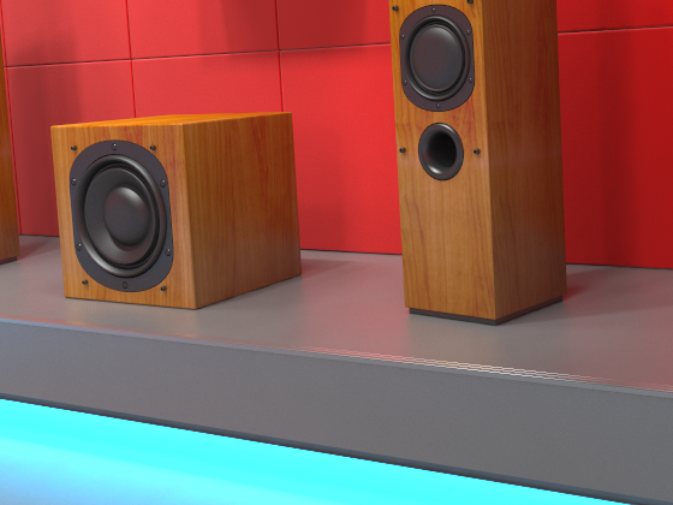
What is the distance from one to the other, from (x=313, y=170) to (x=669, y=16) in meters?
0.96

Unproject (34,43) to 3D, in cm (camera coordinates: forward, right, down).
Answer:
(311, -87, -60)

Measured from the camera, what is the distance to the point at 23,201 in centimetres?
325

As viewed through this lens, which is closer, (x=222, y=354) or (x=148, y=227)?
(x=222, y=354)

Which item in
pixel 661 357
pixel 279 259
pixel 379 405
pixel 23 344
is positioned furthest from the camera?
pixel 279 259

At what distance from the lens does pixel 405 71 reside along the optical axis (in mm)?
1844

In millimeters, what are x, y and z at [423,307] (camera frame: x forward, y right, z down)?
(1913, 156, 97)

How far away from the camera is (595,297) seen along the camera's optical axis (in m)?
1.97

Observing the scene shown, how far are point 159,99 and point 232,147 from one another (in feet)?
2.61

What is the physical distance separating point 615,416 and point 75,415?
1.28m

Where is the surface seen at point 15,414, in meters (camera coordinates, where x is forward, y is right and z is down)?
(2.37, -0.68, 0.34)

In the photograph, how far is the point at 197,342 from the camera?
186 centimetres

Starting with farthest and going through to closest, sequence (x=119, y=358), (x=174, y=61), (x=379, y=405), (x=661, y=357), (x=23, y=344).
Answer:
1. (x=174, y=61)
2. (x=23, y=344)
3. (x=119, y=358)
4. (x=379, y=405)
5. (x=661, y=357)

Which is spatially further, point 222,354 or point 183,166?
point 183,166

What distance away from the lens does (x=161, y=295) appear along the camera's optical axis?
2135 mm

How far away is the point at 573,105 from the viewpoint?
2.22m

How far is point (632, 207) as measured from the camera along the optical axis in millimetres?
2191

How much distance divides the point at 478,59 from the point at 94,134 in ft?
2.75

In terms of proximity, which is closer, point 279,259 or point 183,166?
point 183,166

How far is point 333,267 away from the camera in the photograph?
2.44 meters

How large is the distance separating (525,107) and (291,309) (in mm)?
588

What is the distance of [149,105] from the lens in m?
2.90

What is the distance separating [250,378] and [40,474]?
0.47 meters
